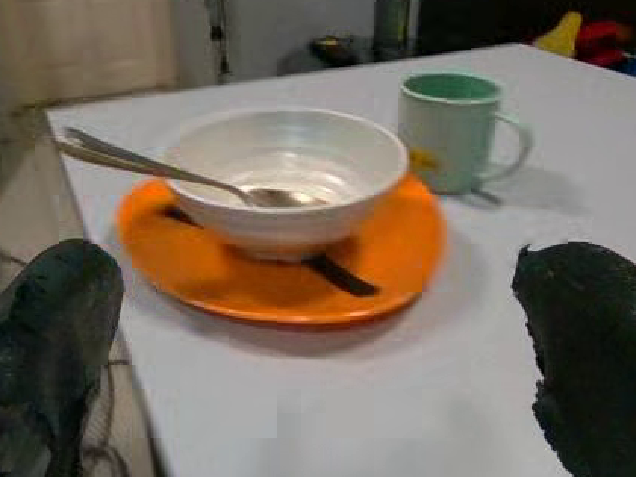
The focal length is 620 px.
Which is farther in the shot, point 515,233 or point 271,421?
point 515,233

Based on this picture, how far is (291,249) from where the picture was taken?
0.367m

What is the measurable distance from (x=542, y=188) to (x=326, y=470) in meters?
0.331

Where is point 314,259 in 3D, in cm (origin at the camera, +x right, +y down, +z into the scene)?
(-0.3, 1.4, 40.1)

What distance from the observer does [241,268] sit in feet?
1.293

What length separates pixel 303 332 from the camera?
351mm

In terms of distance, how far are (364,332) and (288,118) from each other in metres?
0.180

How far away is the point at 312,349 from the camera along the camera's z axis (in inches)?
13.42

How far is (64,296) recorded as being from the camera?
0.080m

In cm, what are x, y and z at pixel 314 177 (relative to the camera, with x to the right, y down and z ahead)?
(-0.3, -4.4, 44.5)

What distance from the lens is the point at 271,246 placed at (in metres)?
0.361

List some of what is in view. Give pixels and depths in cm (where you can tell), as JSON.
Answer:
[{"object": "bottle", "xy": [392, 0]}, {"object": "plate", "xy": [262, 288], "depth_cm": 37.6}]

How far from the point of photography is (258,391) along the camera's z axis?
31.5 centimetres

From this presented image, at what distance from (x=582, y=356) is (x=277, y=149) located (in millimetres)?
381

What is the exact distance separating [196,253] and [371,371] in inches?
5.70

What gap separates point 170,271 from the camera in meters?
0.381

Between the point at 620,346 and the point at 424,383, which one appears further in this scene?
the point at 424,383
